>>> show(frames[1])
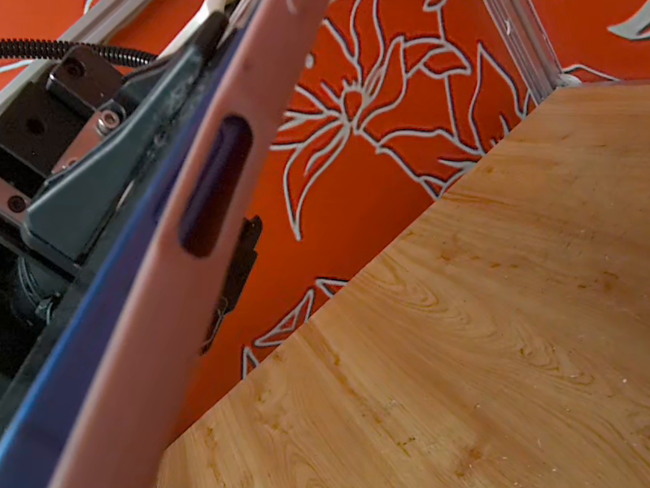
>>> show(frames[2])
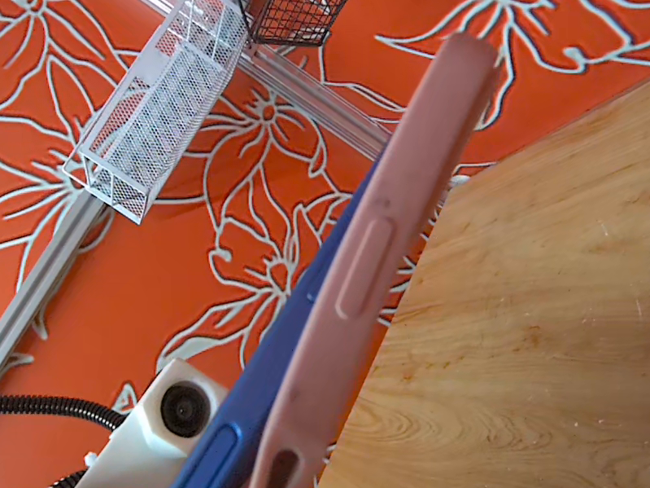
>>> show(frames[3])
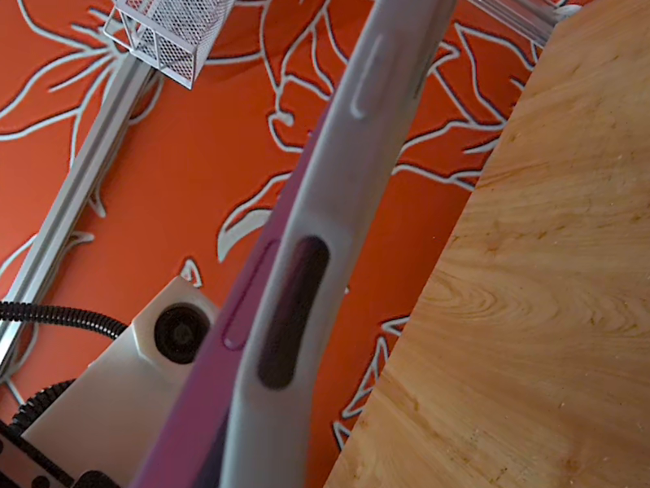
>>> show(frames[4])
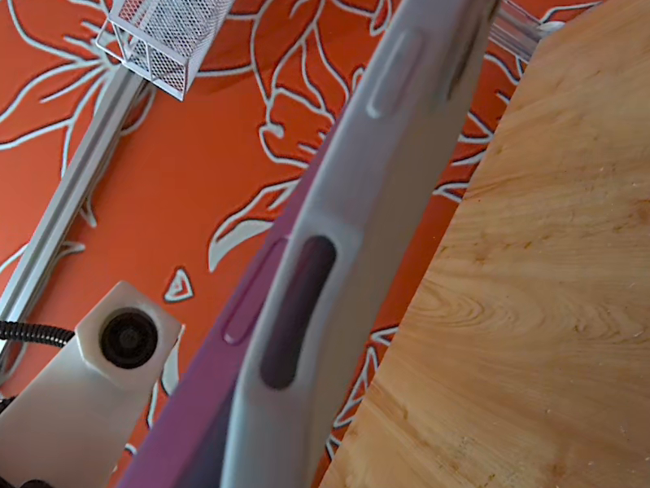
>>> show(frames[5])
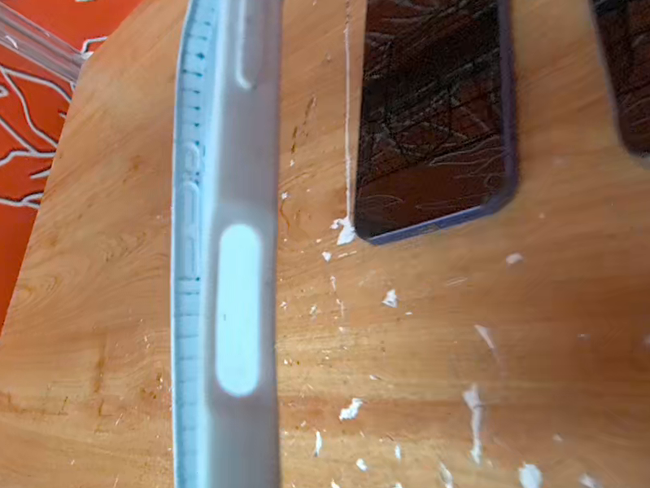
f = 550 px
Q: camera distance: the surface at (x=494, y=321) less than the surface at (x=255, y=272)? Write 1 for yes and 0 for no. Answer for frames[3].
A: 0
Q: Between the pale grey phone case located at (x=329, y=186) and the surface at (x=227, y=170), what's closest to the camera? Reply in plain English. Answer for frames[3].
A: The pale grey phone case located at (x=329, y=186), it seems.
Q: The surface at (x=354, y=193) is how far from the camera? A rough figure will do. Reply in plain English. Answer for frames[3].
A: It's 7 cm away.
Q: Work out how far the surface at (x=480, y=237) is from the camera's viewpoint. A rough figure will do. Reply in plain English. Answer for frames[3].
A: It's about 62 cm away.
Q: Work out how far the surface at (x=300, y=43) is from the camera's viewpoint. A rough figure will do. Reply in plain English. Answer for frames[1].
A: Estimated at 9 cm.
